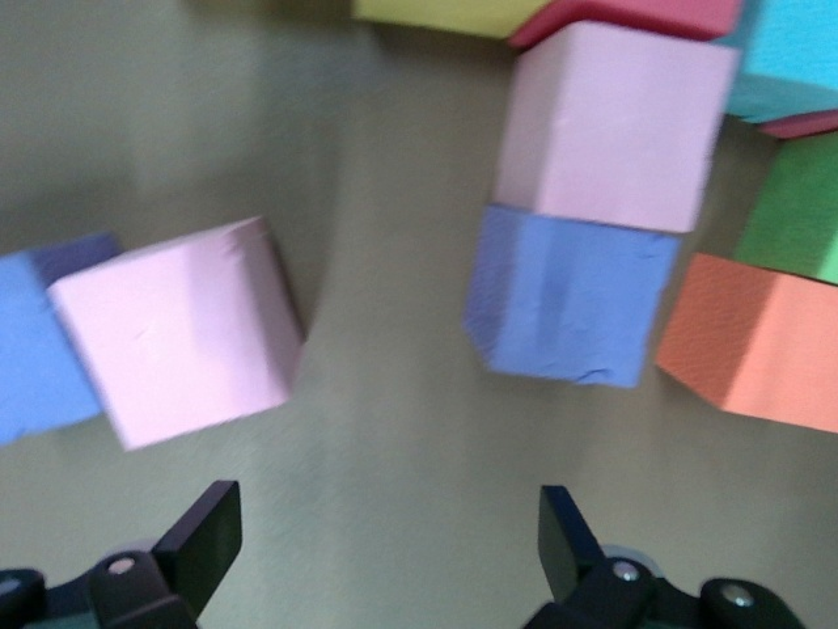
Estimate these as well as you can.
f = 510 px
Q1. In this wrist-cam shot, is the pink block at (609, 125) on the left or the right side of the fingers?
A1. Right

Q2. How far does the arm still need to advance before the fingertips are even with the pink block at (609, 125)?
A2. About 0.017 metres

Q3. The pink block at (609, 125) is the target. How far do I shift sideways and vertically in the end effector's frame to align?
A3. Right: 0.073 metres and up: 0.127 metres

